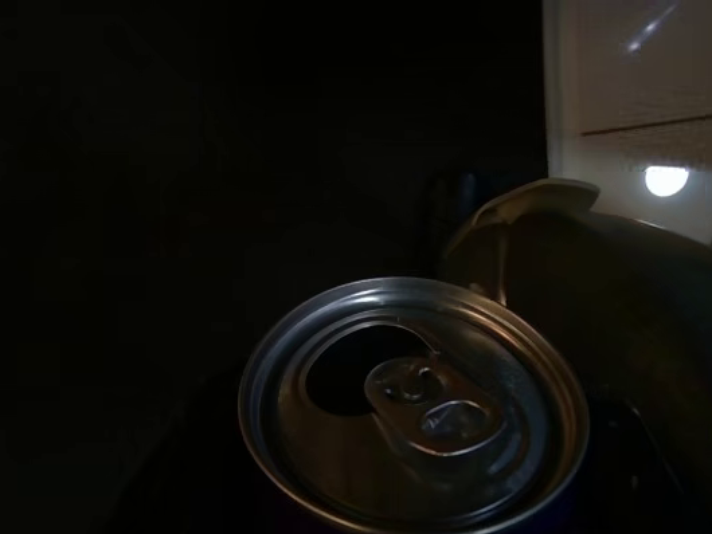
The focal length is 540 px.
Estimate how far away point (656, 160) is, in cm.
52.6
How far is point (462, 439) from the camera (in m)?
0.08
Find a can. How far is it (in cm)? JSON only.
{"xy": [413, 421], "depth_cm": 7.7}
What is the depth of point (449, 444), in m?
0.07
